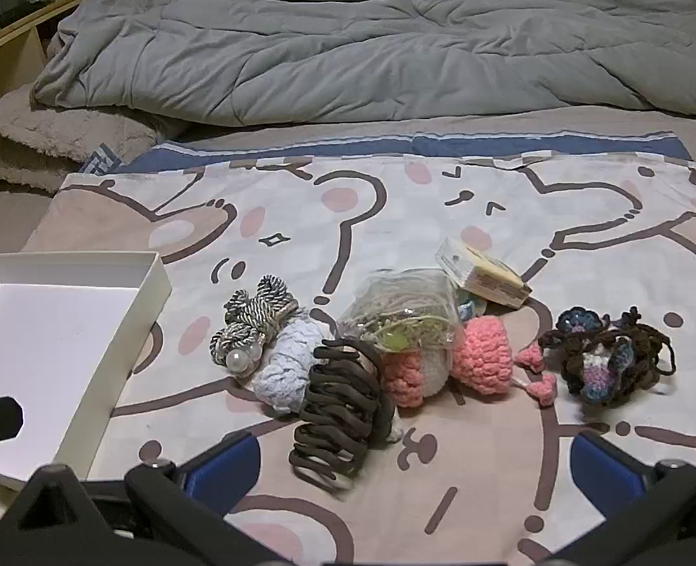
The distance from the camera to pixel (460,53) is 73 centimeters.
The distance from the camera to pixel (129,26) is 74 centimeters.
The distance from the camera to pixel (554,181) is 54 centimeters.
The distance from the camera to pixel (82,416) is 35 centimeters.
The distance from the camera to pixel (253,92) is 76 centimeters.
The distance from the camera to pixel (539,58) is 70 centimeters.
